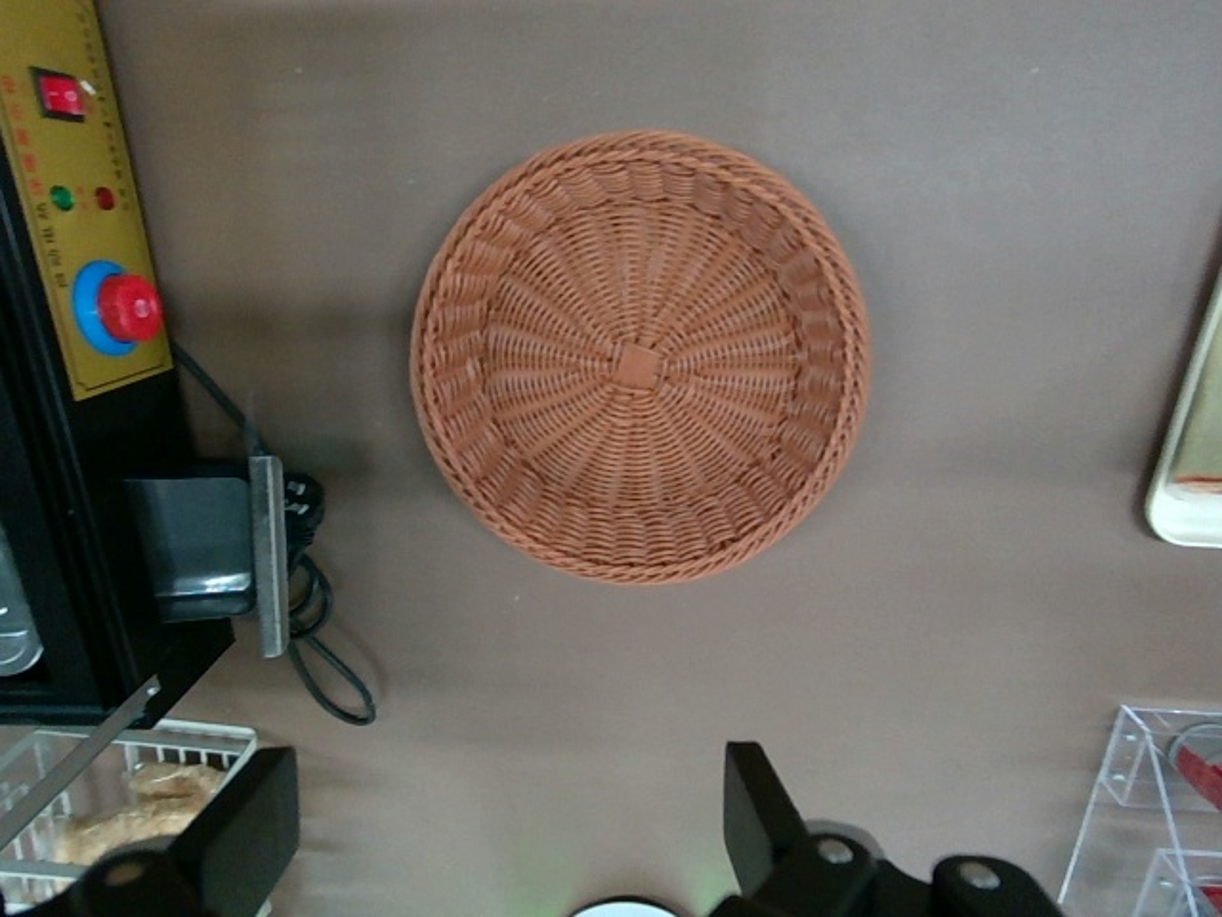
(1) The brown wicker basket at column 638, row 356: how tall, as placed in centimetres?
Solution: It's 5.8 centimetres tall.
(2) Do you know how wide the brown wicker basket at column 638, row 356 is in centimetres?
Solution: I'd estimate 28.9 centimetres.
